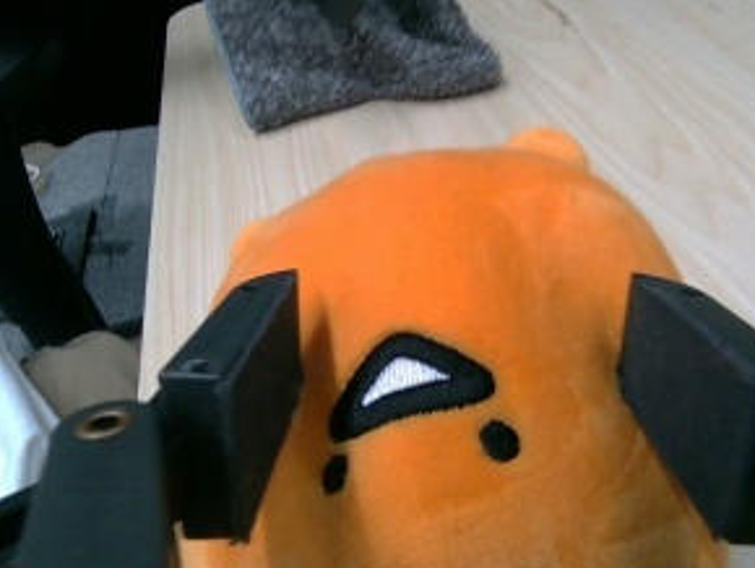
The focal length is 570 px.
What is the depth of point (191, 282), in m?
0.256
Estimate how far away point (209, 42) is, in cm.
41.6
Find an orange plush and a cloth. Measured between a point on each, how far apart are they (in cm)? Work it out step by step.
Orange plush: pixel (469, 470), depth ≈ 8.5 cm
Cloth: pixel (311, 66), depth ≈ 31.7 cm
Offset across the image ≈ 15.6 cm
Depth offset = 31.7 - 8.5 = 23.2 cm
Distance = √(offset across the image² + depth offset²) = √(15.6² + 23.2²) = 28.0 cm
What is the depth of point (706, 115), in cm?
27.4
